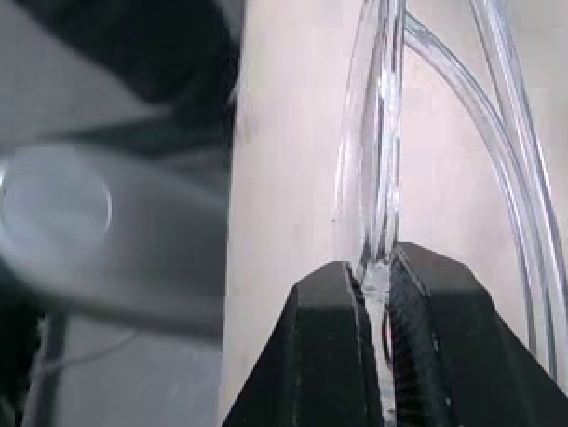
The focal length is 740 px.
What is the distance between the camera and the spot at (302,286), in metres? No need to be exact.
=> 0.09 m
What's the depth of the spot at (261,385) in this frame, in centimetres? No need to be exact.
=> 7 cm
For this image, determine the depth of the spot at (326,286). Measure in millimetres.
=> 85 mm
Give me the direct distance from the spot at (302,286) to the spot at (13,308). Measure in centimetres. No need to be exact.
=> 33 cm
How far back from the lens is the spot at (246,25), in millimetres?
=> 205 mm
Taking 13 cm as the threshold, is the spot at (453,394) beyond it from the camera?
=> no
